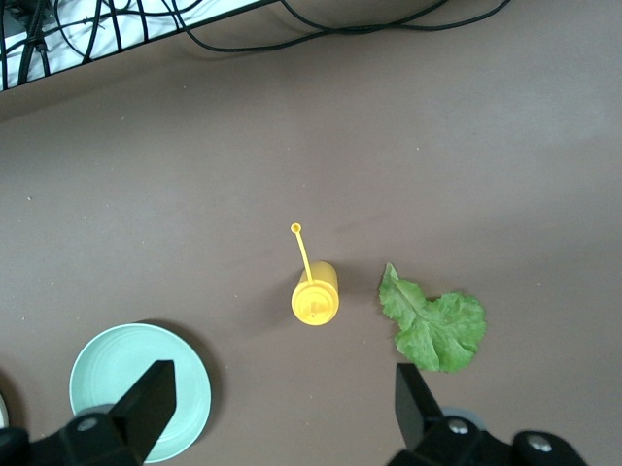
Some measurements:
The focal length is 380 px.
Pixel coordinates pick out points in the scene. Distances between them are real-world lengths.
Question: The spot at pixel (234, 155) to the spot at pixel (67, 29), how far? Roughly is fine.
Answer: Approximately 11in

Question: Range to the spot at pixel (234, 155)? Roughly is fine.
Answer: Approximately 20in

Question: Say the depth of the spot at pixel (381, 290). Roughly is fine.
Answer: Approximately 20in

